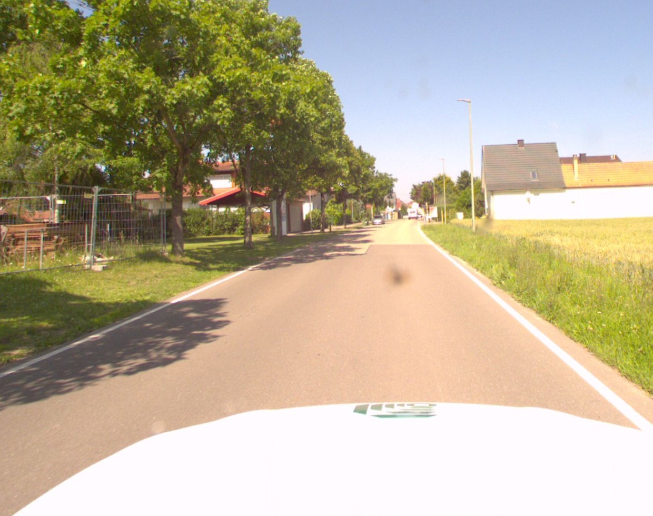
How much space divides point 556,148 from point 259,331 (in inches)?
2488

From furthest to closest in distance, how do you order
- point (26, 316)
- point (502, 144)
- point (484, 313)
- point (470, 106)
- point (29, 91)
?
point (502, 144) > point (470, 106) > point (29, 91) > point (26, 316) > point (484, 313)

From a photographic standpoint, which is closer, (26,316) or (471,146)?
(26,316)

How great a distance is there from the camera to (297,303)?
9.25 meters

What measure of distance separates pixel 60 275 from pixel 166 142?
540 centimetres

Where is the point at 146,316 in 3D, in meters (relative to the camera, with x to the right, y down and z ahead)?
(-2.90, 0.92, 9.03)

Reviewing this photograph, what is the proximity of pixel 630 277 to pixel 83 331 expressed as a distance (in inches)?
379

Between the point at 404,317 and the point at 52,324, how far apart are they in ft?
17.6

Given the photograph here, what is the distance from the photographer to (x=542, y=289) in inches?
335

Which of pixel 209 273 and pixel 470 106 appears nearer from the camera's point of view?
pixel 209 273

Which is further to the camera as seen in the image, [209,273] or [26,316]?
[209,273]

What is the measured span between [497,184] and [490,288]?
54.4 metres

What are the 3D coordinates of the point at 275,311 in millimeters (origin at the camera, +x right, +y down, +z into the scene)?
(-760, 829, 8486)

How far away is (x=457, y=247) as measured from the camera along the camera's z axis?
18709 millimetres

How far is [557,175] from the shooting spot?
194 feet

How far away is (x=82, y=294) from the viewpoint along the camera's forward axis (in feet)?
35.1

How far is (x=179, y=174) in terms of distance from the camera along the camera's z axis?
16.4 metres

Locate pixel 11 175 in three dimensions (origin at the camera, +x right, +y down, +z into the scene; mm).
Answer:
(-14156, -3830, 25033)

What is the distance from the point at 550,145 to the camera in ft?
201

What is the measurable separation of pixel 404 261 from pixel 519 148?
53.4 meters

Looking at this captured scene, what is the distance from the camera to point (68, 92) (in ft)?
41.0

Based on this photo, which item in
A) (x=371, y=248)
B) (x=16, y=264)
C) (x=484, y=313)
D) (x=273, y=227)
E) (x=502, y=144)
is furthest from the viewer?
(x=502, y=144)

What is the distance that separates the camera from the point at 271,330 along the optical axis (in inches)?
282
